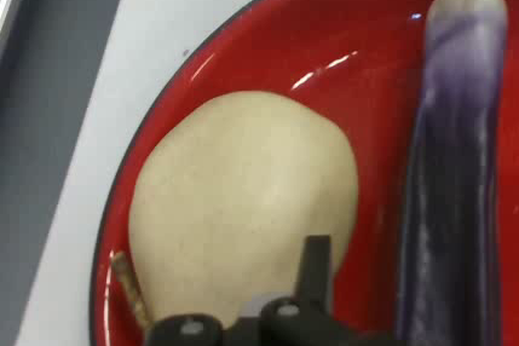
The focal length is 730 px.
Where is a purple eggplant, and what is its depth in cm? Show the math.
Location: (447, 317)
Endpoints: (409, 154), (495, 155)
Size in the image = √((495 - 409)² + (155 - 154)²) = 86 px
Real size ≈ 2.9 cm
Distance = focal length · real size / size in the image = 730 · 2.9 / 86 = 24.6 cm
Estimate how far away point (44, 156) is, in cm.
34.0
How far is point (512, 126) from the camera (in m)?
0.28
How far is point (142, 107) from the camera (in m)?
0.32
